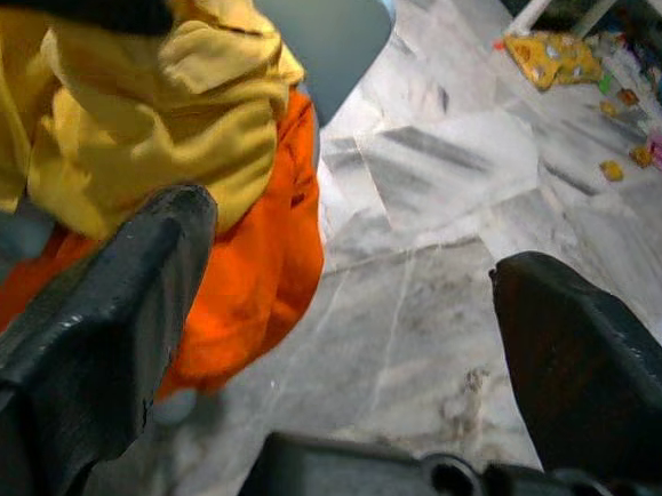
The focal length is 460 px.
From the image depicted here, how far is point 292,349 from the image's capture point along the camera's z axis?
885 mm

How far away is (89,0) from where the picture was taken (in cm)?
16.6

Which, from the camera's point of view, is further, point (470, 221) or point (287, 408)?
point (470, 221)

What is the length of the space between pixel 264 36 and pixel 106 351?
1.013ft

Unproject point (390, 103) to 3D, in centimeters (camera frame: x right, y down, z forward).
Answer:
(16.3, -39.9, 127.3)

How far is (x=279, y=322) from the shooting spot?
310mm

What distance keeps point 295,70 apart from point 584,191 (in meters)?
1.267

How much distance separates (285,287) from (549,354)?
23.8 centimetres

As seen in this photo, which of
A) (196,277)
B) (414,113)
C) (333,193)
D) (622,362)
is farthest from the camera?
(414,113)

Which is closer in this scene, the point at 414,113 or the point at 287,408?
the point at 287,408

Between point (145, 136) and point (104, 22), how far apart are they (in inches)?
2.74

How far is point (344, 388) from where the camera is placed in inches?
34.76

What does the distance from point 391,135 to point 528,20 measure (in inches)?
29.13

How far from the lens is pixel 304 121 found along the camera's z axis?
1.158 ft

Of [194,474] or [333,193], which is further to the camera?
[333,193]

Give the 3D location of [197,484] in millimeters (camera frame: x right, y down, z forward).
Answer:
(-213, 374, 735)

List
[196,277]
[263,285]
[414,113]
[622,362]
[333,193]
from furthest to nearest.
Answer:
[414,113]
[333,193]
[263,285]
[196,277]
[622,362]

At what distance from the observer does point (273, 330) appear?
312 millimetres

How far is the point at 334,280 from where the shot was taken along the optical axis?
0.981m

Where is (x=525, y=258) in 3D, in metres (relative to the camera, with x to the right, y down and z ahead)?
(0.040, 0.002, 0.097)

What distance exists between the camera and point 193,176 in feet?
0.838

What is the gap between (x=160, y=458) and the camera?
73.3 centimetres

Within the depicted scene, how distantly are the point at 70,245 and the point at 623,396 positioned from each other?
27.8cm
